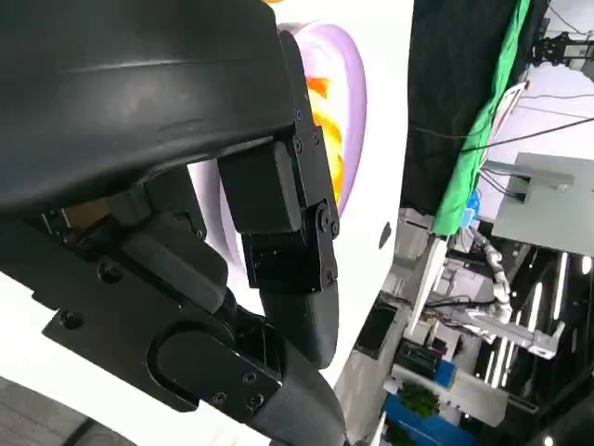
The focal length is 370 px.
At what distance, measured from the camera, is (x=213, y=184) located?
0.23 m

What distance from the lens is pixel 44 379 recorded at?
18.7 cm

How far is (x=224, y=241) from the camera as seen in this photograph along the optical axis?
251 millimetres

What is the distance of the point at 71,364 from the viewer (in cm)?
20.0

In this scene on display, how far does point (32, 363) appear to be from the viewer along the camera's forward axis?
17.8 cm

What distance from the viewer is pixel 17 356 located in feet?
0.55

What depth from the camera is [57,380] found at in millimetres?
193
